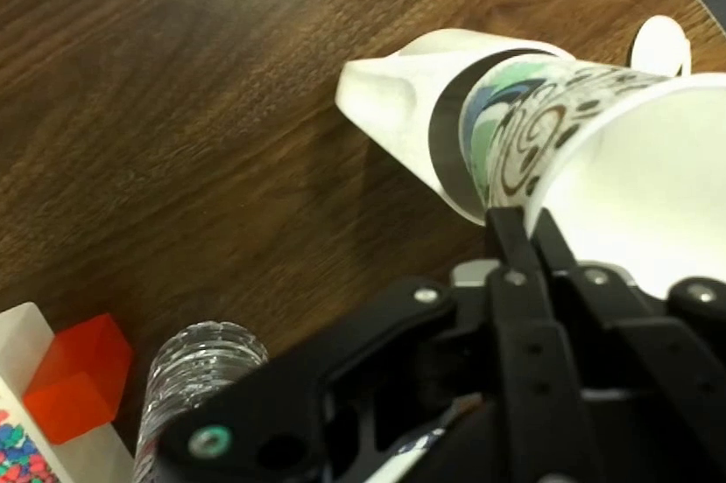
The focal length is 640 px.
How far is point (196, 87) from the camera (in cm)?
32.7
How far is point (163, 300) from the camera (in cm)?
35.3
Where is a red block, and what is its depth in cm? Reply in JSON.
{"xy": [78, 378], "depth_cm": 29.0}
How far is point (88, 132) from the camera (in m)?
0.320
